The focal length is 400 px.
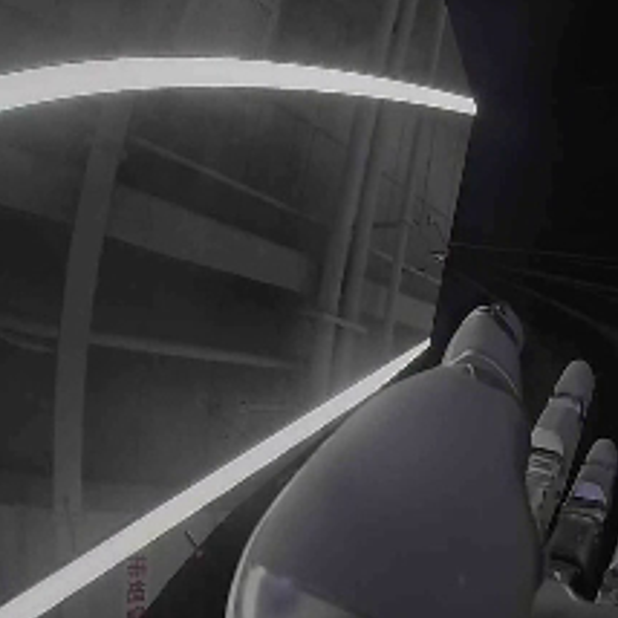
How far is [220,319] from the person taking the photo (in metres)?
2.542

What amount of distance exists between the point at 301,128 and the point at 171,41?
985 millimetres

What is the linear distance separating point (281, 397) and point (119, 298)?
115.2cm

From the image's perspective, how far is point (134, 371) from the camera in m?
2.446

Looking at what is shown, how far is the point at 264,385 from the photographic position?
268.4 cm

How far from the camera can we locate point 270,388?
2.689 metres

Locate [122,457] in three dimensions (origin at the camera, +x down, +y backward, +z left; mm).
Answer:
(712, -2405, 1234)

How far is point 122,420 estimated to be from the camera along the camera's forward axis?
241.5 centimetres

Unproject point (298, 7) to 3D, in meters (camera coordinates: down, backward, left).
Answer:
(-1.685, -2.545, 0.184)

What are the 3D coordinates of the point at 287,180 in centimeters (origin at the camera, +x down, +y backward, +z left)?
(-68.8, -266.6, 16.7)

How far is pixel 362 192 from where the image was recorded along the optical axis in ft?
8.045

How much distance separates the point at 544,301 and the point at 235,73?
4.464ft

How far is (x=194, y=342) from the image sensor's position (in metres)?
2.471

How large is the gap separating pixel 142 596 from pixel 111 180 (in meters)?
1.944

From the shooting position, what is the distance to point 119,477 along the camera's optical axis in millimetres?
2389

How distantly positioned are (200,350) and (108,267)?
2.188 feet

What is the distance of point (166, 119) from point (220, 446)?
167.0 centimetres

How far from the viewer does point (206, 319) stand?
98.44 inches
